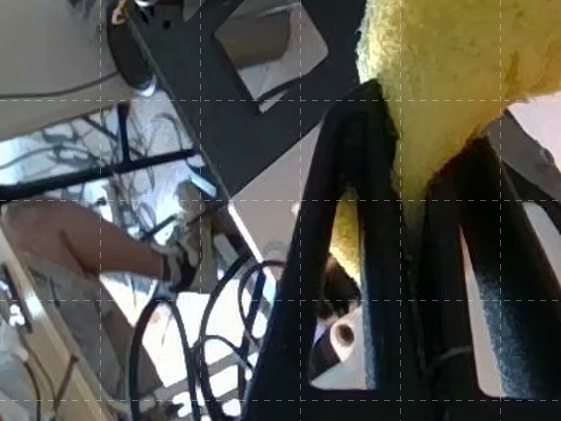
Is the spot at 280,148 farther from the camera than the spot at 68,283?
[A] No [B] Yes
A
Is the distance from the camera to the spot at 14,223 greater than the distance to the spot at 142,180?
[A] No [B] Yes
A
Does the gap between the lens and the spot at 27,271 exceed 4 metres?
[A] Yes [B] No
B
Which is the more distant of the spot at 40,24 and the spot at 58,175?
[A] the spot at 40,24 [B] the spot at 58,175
B
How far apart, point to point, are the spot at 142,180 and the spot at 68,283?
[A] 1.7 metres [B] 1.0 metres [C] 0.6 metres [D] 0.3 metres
C
